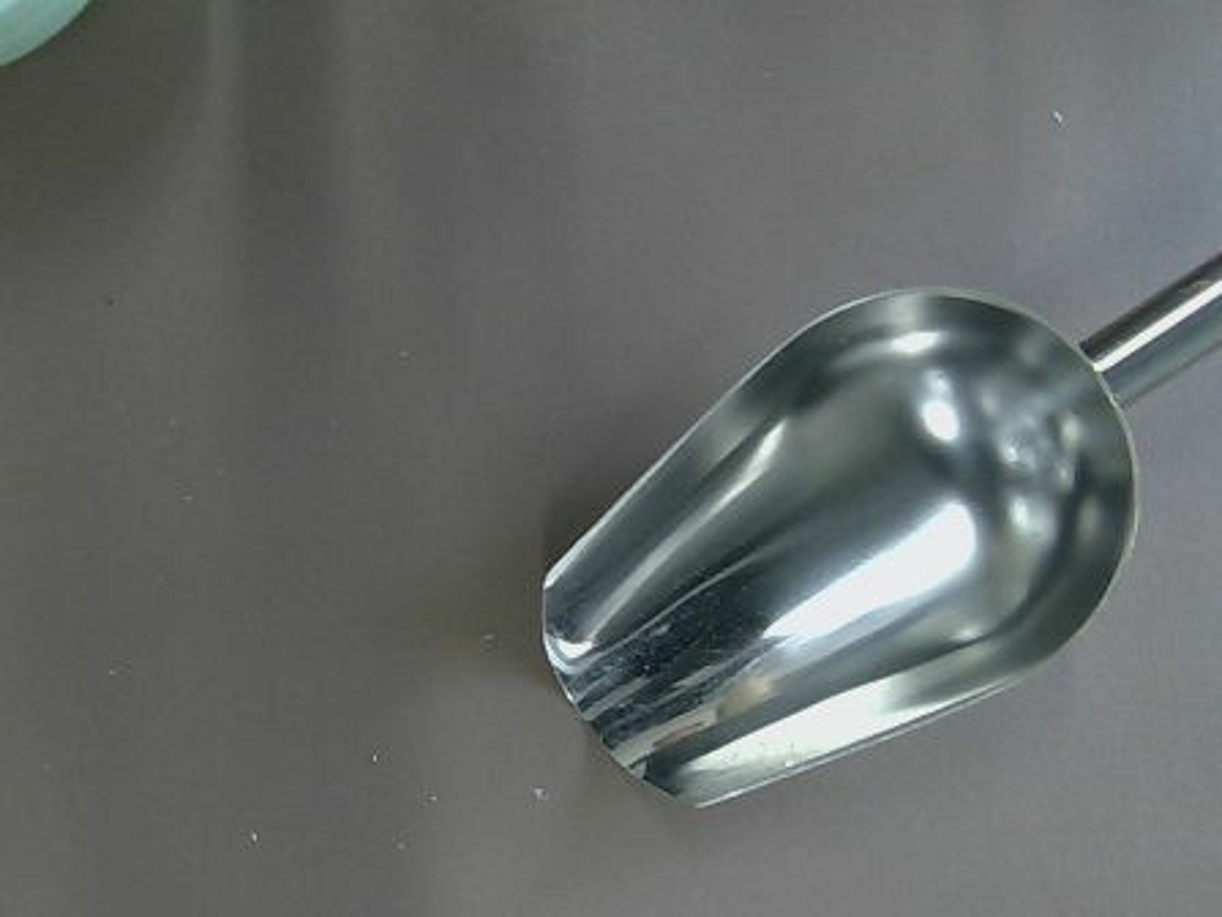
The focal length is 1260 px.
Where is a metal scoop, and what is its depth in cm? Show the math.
Pixel: (893, 517)
Edge pixels: (910, 292), (1125, 549)
Size in pixels = sqrt((1125 - 910)**2 + (549 - 292)**2) = 335 px
True size ~ 7.9 cm
Depth = focal length * true size / size in pixels = 1260 * 7.9 / 335 = 29.7 cm
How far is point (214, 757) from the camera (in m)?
0.331
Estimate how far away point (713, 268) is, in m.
0.332
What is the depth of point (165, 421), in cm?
33.0
